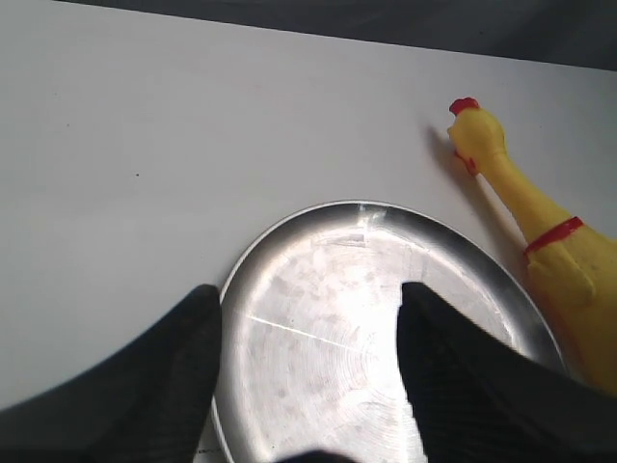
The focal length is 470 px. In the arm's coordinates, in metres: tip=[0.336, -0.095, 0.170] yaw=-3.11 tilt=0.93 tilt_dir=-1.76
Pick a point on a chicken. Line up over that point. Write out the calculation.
Chicken: at (521, 199)
Where the gripper would land: (219, 425)
Error right in the image ≈ 0.236 m
Error up in the image ≈ 0.180 m
Image right, in the arm's axes = (cos(yaw), sin(yaw)) = (cos(-3.11), sin(-3.11)) = (-1.000, -0.032)
Image up, in the arm's axes = (-sin(yaw), cos(yaw)) = (0.032, -1.000)
Move = error right · image right + error up · image up = 0.236 · (-1.000, -0.032) + 0.180 · (0.032, -1.000) = (-0.230, -0.188) m
New position = tip + move = (0.336, -0.095) + (-0.230, -0.188) = (0.106, -0.283) m
Length of the move = √((-0.230)² + (-0.188)²) = 0.297 m
Lined up already (within 0.02 m)? 0.297 ≥ 0.02, so no
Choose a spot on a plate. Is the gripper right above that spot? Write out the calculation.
Plate: at (318, 290)
Where the gripper would land: (219, 425)
Error right in the image ≈ 0.067 m
Error up in the image ≈ 0.094 m
Image right, in the arm's axes = (cos(yaw), sin(yaw)) = (cos(-3.11), sin(-3.11)) = (-1.000, -0.032)
Image up, in the arm's axes = (-sin(yaw), cos(yaw)) = (0.032, -1.000)
Move = error right · image right + error up · image up = 0.067 · (-1.000, -0.032) + 0.094 · (0.032, -1.000) = (-0.064, -0.096) m
New position = tip + move = (0.336, -0.095) + (-0.064, -0.096) = (0.272, -0.191) m
Length of the move = √((-0.064)² + (-0.096)²) = 0.115 m
Lined up (within 0.02 m)? 0.115 ≥ 0.02, so no
